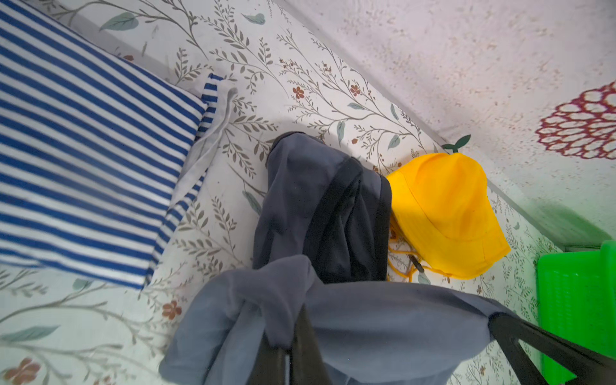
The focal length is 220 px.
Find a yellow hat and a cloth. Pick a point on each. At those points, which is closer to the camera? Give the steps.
Yellow hat: pixel (441, 210), depth ≈ 30.1 cm
Cloth: pixel (323, 218), depth ≈ 22.5 cm
Compare the depths: 22.5 < 30.1
Answer: cloth
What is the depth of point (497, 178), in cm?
42.0
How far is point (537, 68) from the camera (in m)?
0.266
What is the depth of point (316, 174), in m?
0.228
